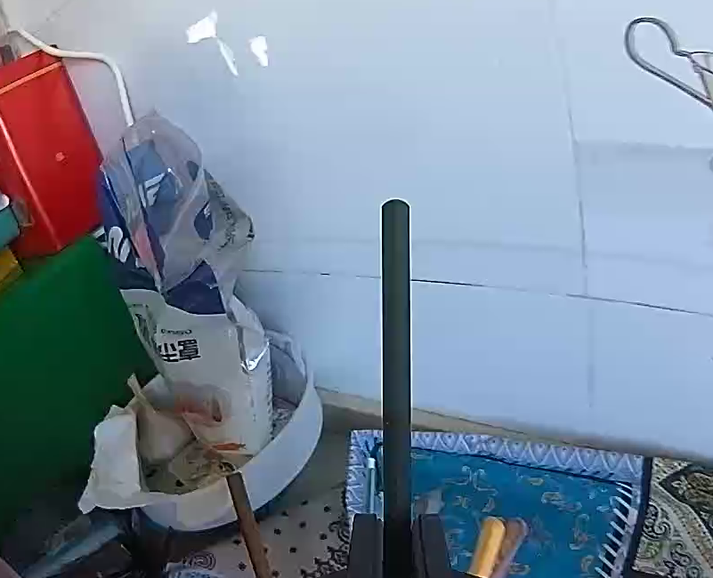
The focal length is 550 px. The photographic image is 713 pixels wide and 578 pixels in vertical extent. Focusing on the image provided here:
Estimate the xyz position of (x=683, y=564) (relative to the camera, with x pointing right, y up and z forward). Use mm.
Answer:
(222, -176, 288)

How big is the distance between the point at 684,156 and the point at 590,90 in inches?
2.12

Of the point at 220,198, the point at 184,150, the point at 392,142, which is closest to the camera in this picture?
the point at 392,142

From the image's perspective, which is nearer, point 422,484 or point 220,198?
point 220,198

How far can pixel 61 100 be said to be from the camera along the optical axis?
438mm

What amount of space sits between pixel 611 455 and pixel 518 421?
0.077m

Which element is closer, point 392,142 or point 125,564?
point 392,142

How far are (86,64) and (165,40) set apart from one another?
117mm

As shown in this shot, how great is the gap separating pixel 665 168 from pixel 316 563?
35.2 centimetres

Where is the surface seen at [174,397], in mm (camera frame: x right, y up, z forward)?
(-130, -73, 372)

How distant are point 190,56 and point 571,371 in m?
0.336

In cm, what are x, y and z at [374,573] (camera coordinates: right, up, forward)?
(0.3, -4.9, 8.6)

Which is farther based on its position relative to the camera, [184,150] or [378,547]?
[184,150]

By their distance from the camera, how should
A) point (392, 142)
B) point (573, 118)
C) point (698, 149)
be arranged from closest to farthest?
point (698, 149), point (573, 118), point (392, 142)

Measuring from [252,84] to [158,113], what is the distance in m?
0.107

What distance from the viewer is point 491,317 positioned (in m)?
0.344

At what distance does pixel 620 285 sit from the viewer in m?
0.278

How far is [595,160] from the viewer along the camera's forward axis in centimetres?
25.1

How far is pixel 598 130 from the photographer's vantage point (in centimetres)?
24.1

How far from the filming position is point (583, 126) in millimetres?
245

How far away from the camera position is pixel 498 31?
242 mm

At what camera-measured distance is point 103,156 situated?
480 mm

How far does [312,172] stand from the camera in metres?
0.360
